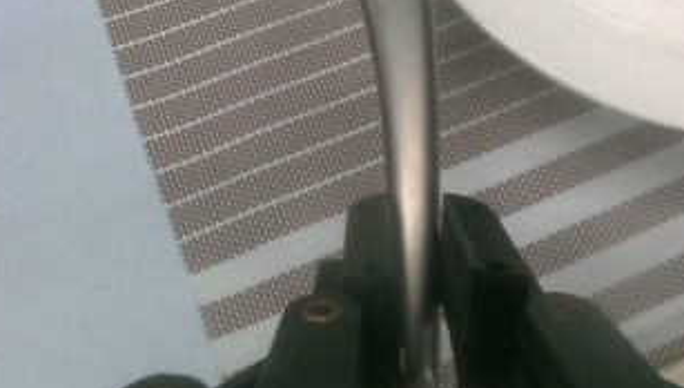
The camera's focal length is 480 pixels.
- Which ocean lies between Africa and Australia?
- The Indian Ocean
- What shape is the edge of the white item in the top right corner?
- Curved, like a circle
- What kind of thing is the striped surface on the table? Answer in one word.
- Placemat
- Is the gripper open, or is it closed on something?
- The gripper is closed around a shiny metal handle.
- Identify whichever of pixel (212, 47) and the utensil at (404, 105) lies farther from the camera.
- Pixel (212, 47).
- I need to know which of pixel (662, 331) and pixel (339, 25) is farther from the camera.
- Pixel (339, 25) is further away.
